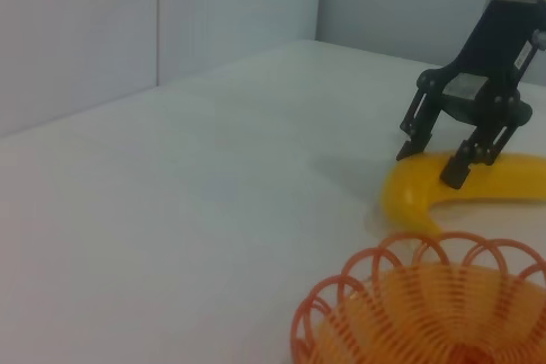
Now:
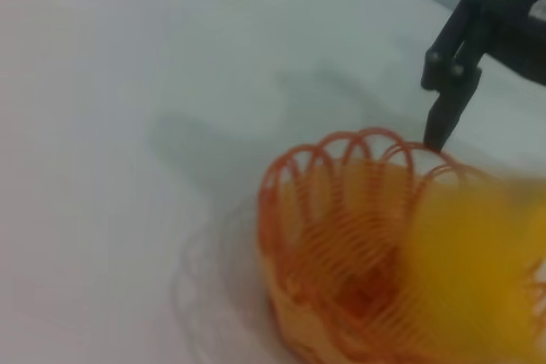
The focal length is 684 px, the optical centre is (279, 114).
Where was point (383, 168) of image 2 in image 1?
[417, 270]
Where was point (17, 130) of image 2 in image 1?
[64, 349]
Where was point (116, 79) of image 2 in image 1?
[147, 262]
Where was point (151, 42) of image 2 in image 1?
[173, 211]
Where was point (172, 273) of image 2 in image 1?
out of view
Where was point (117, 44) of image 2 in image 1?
[142, 226]
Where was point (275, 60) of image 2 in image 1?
[294, 185]
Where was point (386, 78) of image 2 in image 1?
hidden
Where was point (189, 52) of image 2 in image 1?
[211, 208]
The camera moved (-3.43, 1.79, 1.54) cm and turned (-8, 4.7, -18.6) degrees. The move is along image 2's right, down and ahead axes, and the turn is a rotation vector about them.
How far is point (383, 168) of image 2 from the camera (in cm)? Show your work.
In image 1: (417, 270)
Lens distortion: small
With the camera's turn undone = (417, 270) rotated by (8, -4.7, 18.6) degrees = (318, 198)
Shift in x = 318 - 383 = -65 px
Pixels from centre = 318 - 279 = 39 px
Depth = (focal length * move right - pixels from centre * move ahead) / shift = (684 * (-3.43) - 39 * 1.54) / (-65) = (-2346.12 - 60.06) / (-65) = -2406.18 / (-65) = 37.0 cm
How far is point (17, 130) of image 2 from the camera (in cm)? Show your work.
In image 1: (64, 349)
Lens distortion: small
With the camera's turn undone = (64, 349) rotated by (8, -4.7, 18.6) degrees = (-40, 165)
Shift in x = -40 - 17 = -57 px
Pixels from centre = -40 - 279 = -319 px
Depth = (focal length * move right - pixels from centre * move ahead) / shift = (684 * (-3.43) - (-319) * 1.54) / (-57) = (-2346.12 - (-491.26)) / (-57) = -1854.86 / (-57) = 32.5 cm
